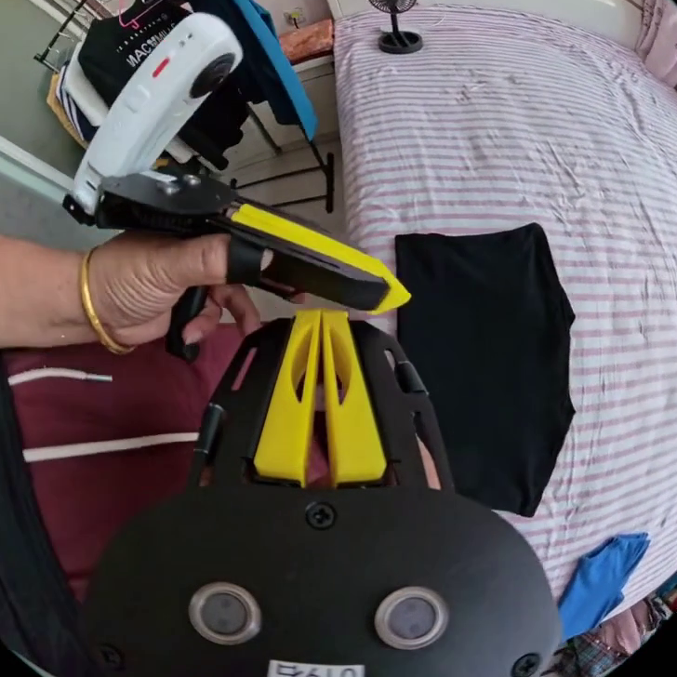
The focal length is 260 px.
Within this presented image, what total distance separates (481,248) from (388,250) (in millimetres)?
189

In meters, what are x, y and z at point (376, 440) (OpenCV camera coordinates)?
(0.010, 0.028, 0.069)

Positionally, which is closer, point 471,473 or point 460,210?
point 471,473

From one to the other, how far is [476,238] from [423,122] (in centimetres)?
38.4

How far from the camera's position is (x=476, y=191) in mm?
478

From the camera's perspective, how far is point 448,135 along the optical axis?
1.674 ft

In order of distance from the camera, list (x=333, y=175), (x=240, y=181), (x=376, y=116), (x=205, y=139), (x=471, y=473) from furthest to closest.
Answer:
(x=240, y=181), (x=333, y=175), (x=205, y=139), (x=376, y=116), (x=471, y=473)

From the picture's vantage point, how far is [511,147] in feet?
1.50

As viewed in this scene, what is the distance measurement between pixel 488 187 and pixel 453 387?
44.2 centimetres

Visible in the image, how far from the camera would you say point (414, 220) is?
0.51 m

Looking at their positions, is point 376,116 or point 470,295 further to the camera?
point 376,116

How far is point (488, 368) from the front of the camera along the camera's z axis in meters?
0.41

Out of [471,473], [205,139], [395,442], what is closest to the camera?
[395,442]

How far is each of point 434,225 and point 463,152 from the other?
0.794ft

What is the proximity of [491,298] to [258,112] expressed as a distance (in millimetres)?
1466

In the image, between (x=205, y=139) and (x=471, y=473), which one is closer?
(x=471, y=473)

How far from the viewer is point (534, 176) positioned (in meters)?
0.44

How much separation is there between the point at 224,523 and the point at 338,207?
137.2 cm

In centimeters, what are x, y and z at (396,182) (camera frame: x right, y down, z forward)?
(13.9, -35.4, 52.6)

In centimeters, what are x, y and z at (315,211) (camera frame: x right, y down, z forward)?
(-11.5, -65.9, 125.5)

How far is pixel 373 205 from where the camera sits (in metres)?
0.54

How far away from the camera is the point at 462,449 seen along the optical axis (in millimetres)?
401

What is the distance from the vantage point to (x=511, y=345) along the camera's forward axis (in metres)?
0.41
